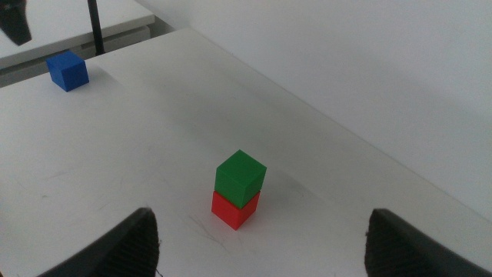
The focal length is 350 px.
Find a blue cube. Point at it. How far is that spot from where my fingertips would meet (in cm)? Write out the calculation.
Where the fingertips would meet: pixel (265, 230), depth ≈ 11.9 cm
Blue cube: pixel (68, 69), depth ≈ 67.7 cm
Forward = object depth - fingertip depth = 67.7 - 11.9 = 55.8 cm
Right of the fingertips ≈ -35.0 cm
Down from the fingertips ≈ -16.3 cm
Total distance = sqrt(forward^2 + right^2 + down^2) = sqrt(55.8^2 + (-35.0)^2 + (-16.3)^2) = 67.9 cm
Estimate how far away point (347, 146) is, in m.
0.703
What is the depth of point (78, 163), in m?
0.586
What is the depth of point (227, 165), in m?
0.478
